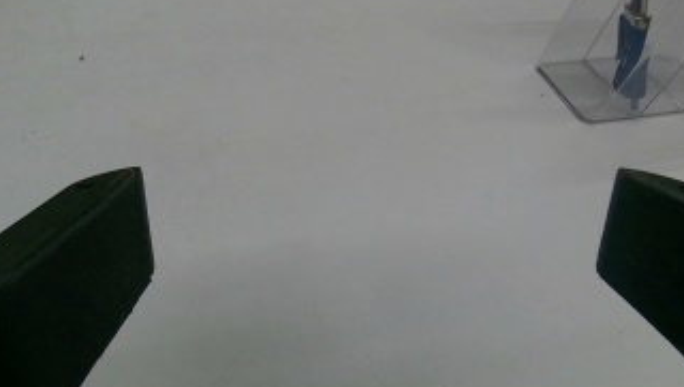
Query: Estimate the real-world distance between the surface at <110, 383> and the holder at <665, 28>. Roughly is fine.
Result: 28 cm.
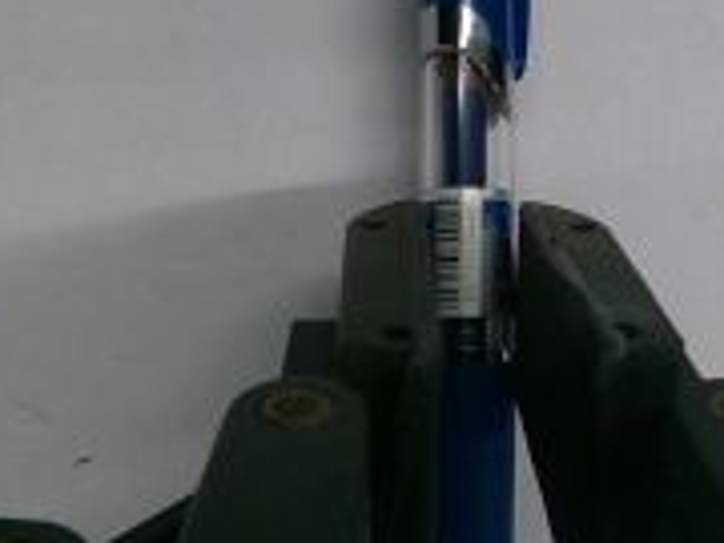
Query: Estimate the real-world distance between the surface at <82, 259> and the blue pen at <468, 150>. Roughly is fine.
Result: 5 cm.
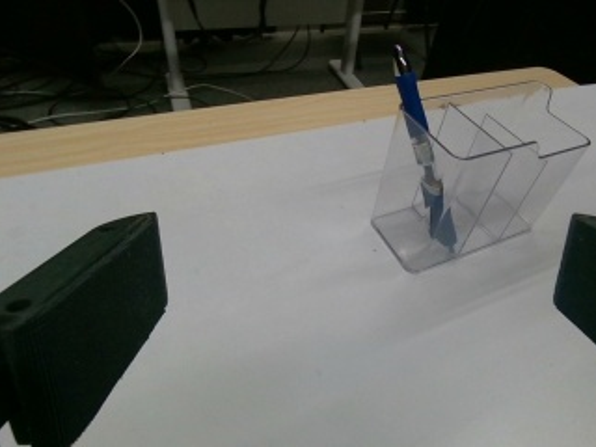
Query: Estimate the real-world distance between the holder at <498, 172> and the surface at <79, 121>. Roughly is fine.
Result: 157 cm.
